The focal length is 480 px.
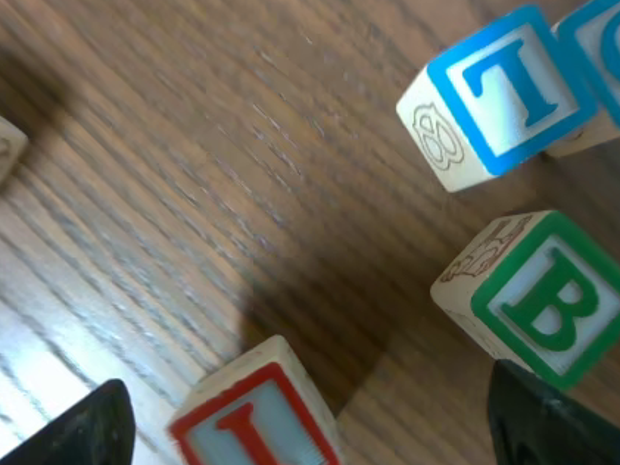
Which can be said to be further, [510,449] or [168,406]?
[168,406]

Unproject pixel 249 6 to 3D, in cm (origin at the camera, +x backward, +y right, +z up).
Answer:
(-13.7, -1.7, 6.5)

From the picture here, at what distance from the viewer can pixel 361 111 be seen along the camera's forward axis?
0.450ft

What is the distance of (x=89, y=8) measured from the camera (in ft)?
0.443

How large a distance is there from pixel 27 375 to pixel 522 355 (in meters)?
0.129

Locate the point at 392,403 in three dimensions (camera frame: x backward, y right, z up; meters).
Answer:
(-0.134, 0.023, -0.048)

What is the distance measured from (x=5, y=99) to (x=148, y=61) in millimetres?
42

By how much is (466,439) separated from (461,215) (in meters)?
0.063

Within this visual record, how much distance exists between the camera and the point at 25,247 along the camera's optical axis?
132 mm

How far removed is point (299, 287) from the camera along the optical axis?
135mm

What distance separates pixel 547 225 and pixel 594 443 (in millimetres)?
54

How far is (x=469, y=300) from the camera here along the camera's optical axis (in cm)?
10.7

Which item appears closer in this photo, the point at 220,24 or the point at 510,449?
the point at 510,449

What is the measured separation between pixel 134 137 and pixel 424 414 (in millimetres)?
113

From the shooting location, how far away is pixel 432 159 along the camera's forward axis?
0.438 ft

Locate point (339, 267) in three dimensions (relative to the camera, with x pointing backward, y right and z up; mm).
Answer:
(-135, 8, -10)

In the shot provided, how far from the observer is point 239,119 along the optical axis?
13.6 cm

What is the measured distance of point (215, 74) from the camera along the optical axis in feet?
0.446

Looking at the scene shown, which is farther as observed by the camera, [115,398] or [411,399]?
[411,399]

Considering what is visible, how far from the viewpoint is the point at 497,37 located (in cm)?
10.9
